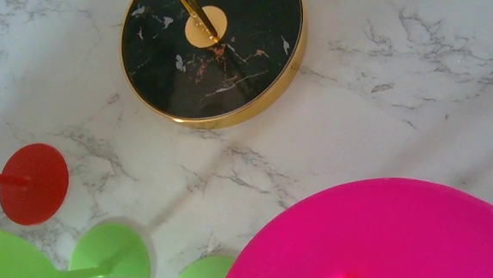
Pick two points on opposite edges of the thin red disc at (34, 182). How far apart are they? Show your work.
True size: about 7.3 cm
Endpoints: (24, 224), (44, 144)
Apparent size = sqrt((44 - 24)^2 + (224 - 144)^2) = 82 px
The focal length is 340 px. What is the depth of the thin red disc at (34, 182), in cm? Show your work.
Distance from the camera = focal length * true size / apparent size = 340 * 7.3 / 82 = 30.3 cm
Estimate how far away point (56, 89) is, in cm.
31.5
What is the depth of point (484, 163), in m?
0.221
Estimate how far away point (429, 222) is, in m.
0.093
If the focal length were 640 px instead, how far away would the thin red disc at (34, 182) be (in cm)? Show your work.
Distance from the camera = focal length * true size / apparent size = 640 * 7.3 / 82 = 57.0 cm
